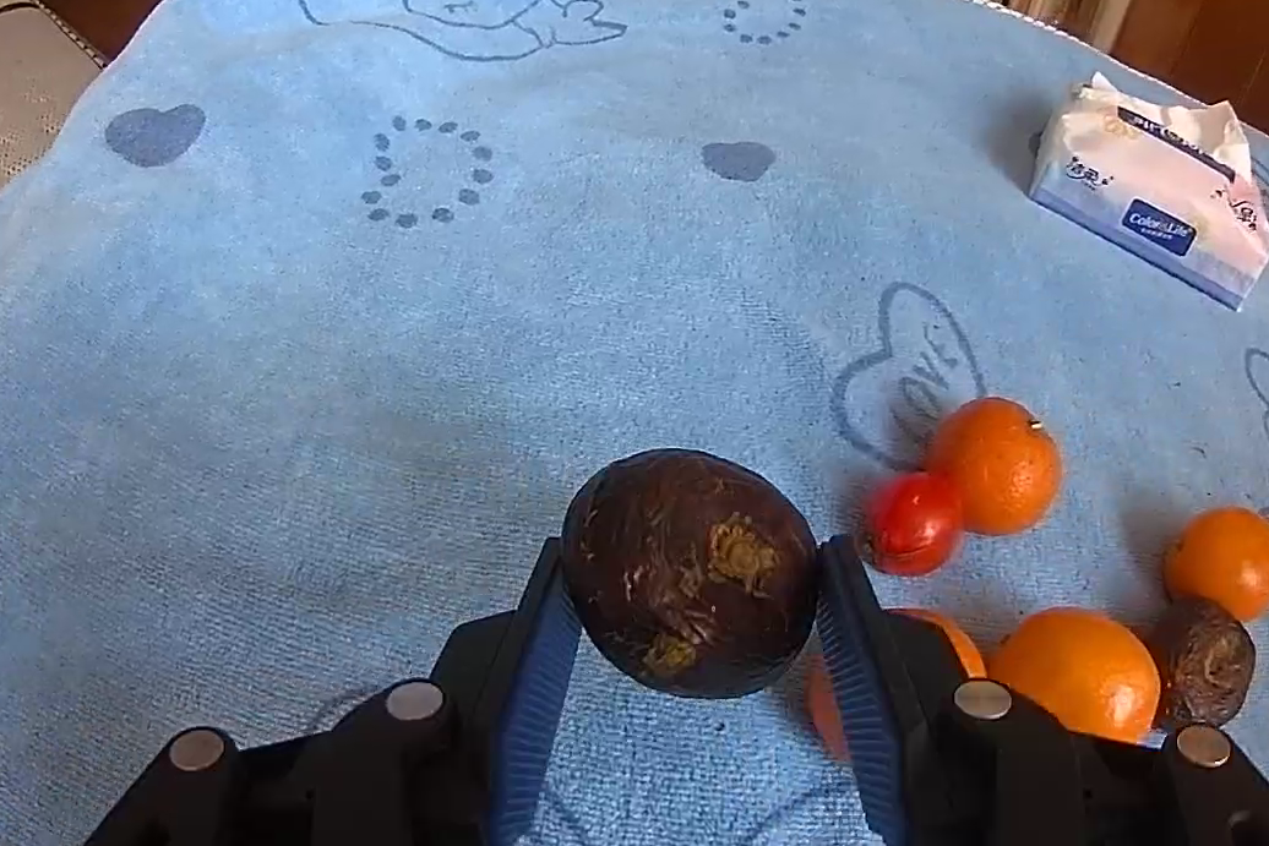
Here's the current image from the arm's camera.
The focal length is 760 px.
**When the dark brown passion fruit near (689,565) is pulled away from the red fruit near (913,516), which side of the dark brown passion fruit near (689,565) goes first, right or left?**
Left

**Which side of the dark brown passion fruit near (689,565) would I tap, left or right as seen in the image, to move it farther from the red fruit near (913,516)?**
Right

